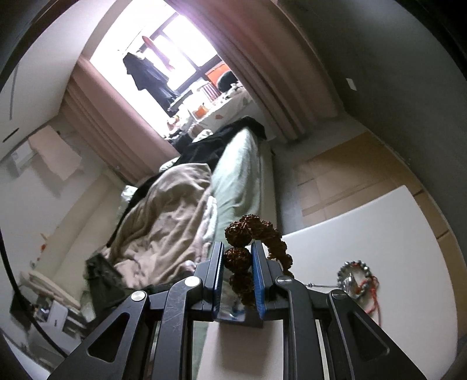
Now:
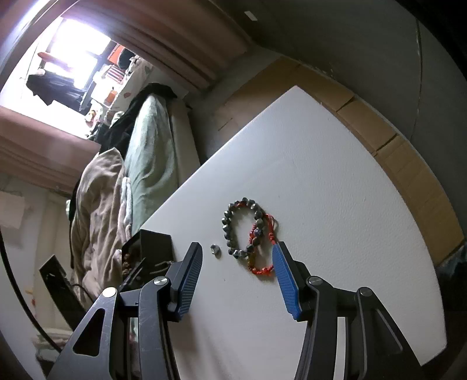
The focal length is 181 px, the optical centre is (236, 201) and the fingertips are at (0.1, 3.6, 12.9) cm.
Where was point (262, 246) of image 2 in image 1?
[364, 297]
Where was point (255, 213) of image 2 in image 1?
[367, 273]
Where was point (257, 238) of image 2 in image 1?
[365, 290]
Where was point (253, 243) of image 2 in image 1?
[361, 294]
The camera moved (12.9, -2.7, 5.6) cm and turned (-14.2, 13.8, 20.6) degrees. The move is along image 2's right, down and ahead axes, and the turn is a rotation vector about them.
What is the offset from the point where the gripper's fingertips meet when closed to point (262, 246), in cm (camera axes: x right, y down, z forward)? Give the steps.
Match in image 1: (364, 297)
Lens distortion: too large to triangulate
Depth ≈ 18.3 cm
Right of the camera ≈ 2.8 cm
Down from the camera ≈ 4.7 cm
Offset = (right, down, depth) - fingertips = (2.8, 4.7, 18.3) - (0.1, 3.6, 12.9) = (2.7, 1.1, 5.4) cm
Between the fingers? no
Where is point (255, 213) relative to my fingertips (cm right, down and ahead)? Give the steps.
Match in image 1: (367, 273)
Lens distortion: too large to triangulate
Depth ≈ 19.0 cm
Right of the camera = (x - centre x) · depth / focal length = (255 - 236) · 19.0 / 181 = 2.0 cm
Down from the camera = (y - centre y) · depth / focal length = (213 - 201) · 19.0 / 181 = 1.3 cm
Offset = (right, down, depth) - fingertips = (2.0, 1.3, 19.0) - (0.1, 3.6, 12.9) = (1.9, -2.3, 6.1) cm
Between the fingers? no
